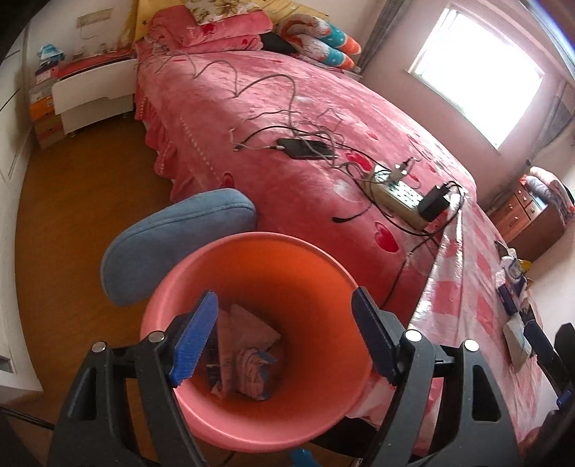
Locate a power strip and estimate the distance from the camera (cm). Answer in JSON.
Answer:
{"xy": [395, 198], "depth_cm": 39.6}

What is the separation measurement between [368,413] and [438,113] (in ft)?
9.572

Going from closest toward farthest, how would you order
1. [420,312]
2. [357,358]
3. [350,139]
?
[420,312] → [357,358] → [350,139]

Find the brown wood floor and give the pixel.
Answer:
(72, 216)

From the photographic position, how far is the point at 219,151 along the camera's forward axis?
0.414m

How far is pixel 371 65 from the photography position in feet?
6.763

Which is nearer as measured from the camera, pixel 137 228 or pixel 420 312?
pixel 420 312

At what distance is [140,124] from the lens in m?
1.021

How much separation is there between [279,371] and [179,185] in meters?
0.532

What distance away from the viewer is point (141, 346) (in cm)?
6.1

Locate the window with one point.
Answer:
(478,75)

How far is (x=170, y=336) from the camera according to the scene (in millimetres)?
73

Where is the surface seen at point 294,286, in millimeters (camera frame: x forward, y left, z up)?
(275, -14, -66)

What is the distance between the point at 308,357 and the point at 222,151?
0.396 metres

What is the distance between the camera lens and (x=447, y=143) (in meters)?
1.918

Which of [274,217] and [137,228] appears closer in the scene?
[137,228]

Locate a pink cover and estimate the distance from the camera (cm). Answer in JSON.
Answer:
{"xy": [288, 108], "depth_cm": 56.3}

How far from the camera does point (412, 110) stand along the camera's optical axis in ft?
6.716

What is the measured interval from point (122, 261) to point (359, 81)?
3149mm

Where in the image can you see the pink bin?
[201, 406]

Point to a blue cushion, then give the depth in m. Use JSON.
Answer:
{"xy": [173, 234], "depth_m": 0.244}

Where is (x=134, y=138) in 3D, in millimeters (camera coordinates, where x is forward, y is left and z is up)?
(943, 844, 541)

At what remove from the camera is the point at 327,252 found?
319 mm
